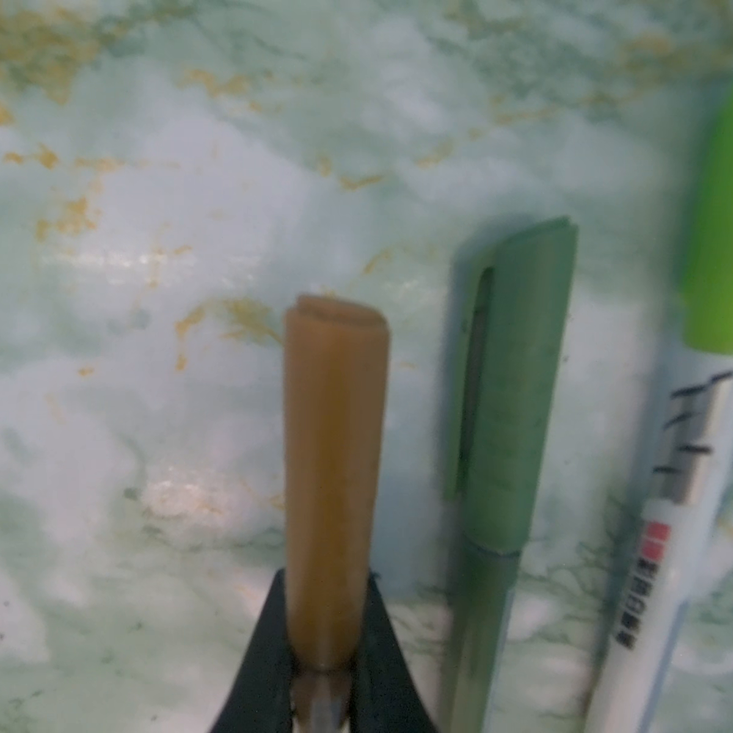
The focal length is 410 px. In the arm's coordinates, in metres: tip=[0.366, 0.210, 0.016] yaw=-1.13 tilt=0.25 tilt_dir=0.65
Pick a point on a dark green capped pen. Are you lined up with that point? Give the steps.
Dark green capped pen: pixel (509, 413)
Spot straight below the gripper: (310, 589)
Offset right in the picture ≈ 0.037 m
Offset up in the picture ≈ 0.044 m
Picture right, in the arm's axes = (cos(yaw), sin(yaw)) = (cos(-1.13), sin(-1.13)) = (0.427, -0.904)
Picture up, in the arm's axes = (-sin(yaw), cos(yaw)) = (0.904, 0.427)
Move = offset right × picture right + offset up × picture up = 0.037 × (0.427, -0.904) + 0.044 × (0.904, 0.427) = (0.056, -0.015) m
New position = tip + move = (0.366, 0.210) + (0.056, -0.015) = (0.422, 0.195) m
Length of the move = √(0.056² + (-0.015)²) = 0.058 m
Lined up (within 0.02 m)? 0.058 ≥ 0.02, so no
